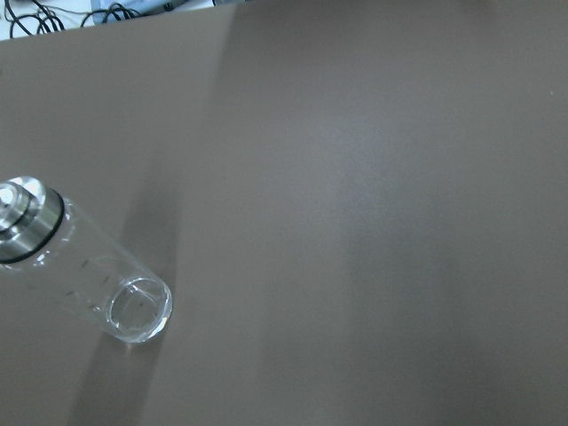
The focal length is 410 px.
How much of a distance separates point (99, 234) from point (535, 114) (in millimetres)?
401

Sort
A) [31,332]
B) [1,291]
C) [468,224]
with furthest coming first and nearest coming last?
[1,291]
[31,332]
[468,224]

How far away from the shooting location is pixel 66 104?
0.556 metres

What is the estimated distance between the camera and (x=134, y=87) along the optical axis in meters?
0.544

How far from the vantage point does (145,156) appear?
47.4 cm

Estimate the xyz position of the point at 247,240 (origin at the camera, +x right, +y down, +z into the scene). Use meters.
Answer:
(-0.036, 0.028, 0.388)

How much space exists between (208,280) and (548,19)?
465mm

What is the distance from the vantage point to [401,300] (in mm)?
330

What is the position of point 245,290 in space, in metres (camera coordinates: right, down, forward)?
(-0.035, 0.070, 0.362)

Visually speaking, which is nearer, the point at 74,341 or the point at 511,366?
the point at 511,366

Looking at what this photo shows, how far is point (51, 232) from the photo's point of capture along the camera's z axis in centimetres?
24.2

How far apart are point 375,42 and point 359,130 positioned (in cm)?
13.9

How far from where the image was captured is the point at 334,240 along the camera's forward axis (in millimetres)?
370

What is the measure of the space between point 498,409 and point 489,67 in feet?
1.106

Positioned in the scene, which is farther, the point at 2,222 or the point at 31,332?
the point at 31,332

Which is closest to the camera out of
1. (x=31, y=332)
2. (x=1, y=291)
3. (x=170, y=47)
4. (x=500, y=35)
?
(x=31, y=332)

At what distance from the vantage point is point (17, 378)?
0.363 meters

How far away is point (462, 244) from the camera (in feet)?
1.126

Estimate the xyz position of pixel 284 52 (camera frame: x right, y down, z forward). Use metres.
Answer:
(-0.001, -0.201, 0.518)

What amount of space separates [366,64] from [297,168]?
162mm

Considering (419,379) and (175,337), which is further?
(175,337)

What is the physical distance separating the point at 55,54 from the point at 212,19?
253 mm

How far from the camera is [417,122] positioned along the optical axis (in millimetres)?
419
